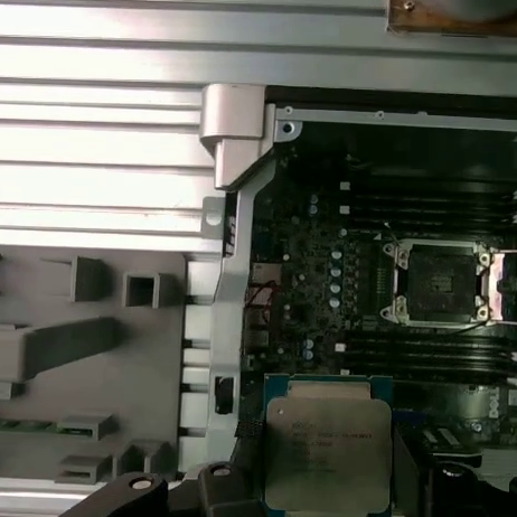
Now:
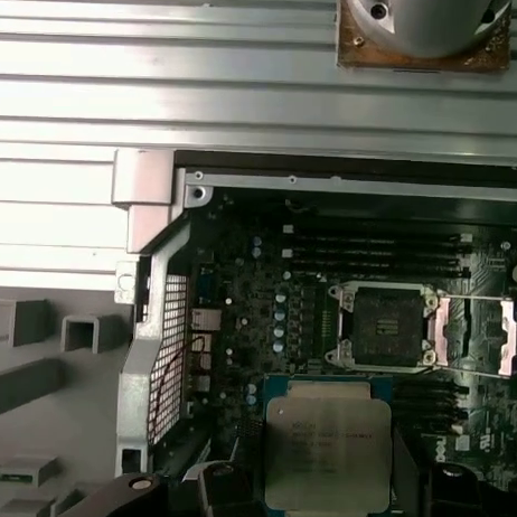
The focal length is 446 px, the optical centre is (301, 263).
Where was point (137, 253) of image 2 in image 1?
[224, 188]
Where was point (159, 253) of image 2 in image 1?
[244, 190]
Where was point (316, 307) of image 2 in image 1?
[370, 264]
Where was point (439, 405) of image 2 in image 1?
[492, 360]
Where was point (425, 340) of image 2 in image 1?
[479, 296]
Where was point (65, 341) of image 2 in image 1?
[126, 296]
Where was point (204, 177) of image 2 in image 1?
[293, 112]
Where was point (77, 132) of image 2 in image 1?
[130, 95]
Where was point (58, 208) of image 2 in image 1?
[112, 170]
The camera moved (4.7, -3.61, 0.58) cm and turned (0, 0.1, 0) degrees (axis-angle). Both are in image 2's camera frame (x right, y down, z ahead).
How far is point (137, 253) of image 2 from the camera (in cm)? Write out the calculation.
In image 1: (224, 188)
Lens distortion: small
Without the rotation = (224, 188) rotated by (0, -0.1, 0) degrees = (223, 188)
Disparity in x = 223 - 137 = 86 px
Pixels from centre = 223 - 301 = -78 px
Depth = (focal length * move right - pixels from centre * move ahead) / disparity = (446 * 4.7 - (-78) * 0.58) / 86 = (2096.2 - (-45.24)) / 86 = 2141.44 / 86 = 24.9 cm
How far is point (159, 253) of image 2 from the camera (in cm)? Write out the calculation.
In image 1: (244, 190)
Lens distortion: small
Without the rotation = (244, 190) rotated by (0, -0.1, 0) degrees = (243, 190)
Disparity in x = 243 - 159 = 84 px
Pixels from centre = 243 - 301 = -58 px
Depth = (focal length * move right - pixels from centre * move ahead) / disparity = (446 * 4.7 - (-58) * 0.58) / 84 = (2096.2 - (-33.64)) / 84 = 2129.84 / 84 = 25.4 cm
